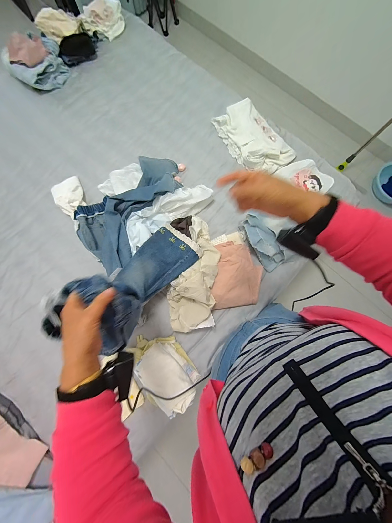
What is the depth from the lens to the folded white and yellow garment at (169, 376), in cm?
67.7
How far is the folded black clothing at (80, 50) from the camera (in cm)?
98.0
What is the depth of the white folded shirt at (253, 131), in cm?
87.6
